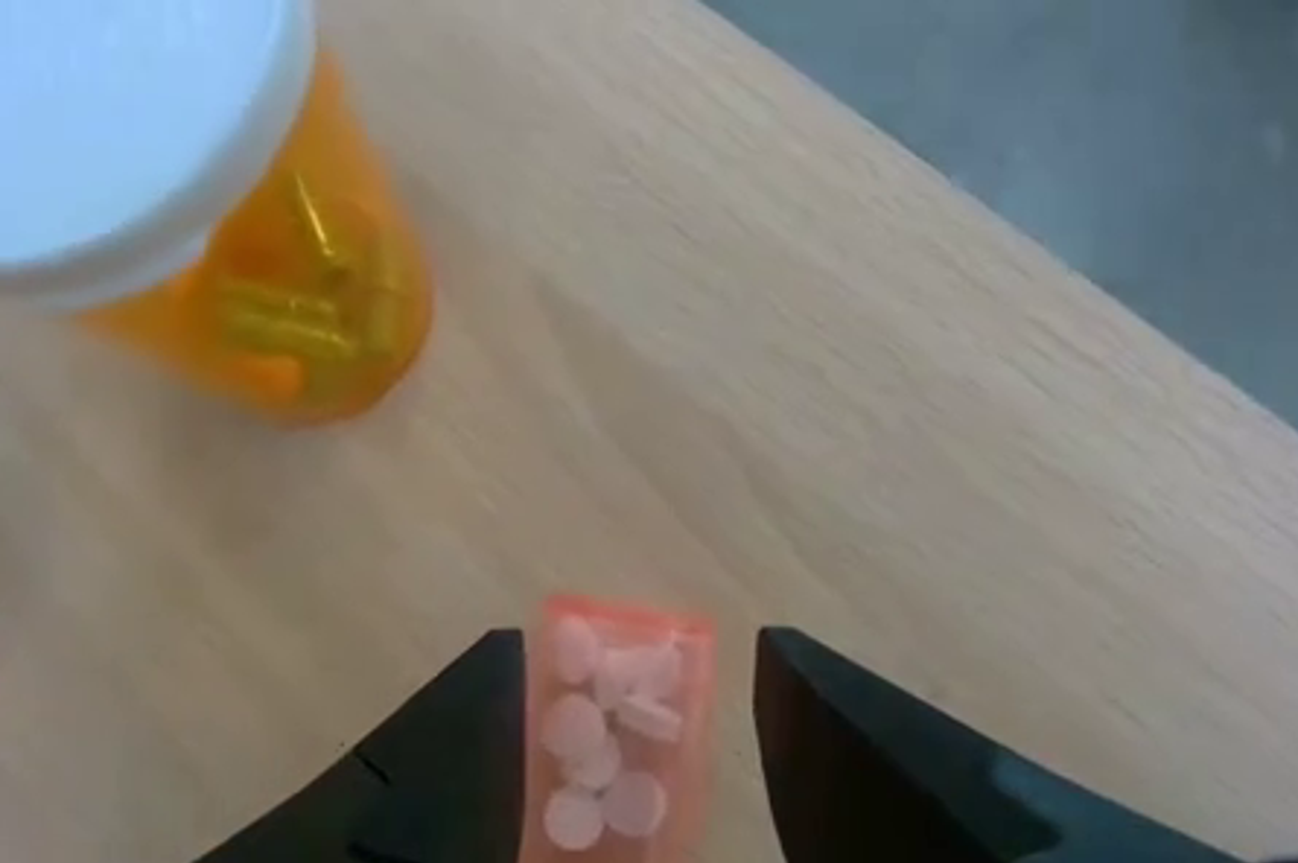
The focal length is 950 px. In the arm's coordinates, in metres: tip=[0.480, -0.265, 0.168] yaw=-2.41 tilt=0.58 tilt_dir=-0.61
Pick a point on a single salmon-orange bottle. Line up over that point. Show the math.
Single salmon-orange bottle: at (602, 803)
Going straight down, the gripper lands at: (667, 682)
Error right in the picture ≈ -0.008 m
Error up in the picture ≈ -0.015 m
Picture right, in the arm's axes = (cos(yaw), sin(yaw)) = (cos(-2.41), sin(-2.41)) = (-0.744, -0.668)
Picture up, in the arm's axes = (-sin(yaw), cos(yaw)) = (0.668, -0.744)
Move = error right × picture right + error up × picture up = -0.008 × (-0.744, -0.668) + (-0.015) × (0.668, -0.744) = (-0.004, 0.017) m
Goal = tip + move = (0.480, -0.265) + (-0.004, 0.017) = (0.476, -0.248) m
Distance to move = √((-0.004)² + 0.017²) = 0.017 m
Lined up before moving (within 0.02 m)? 0.017 < 0.02, so yes
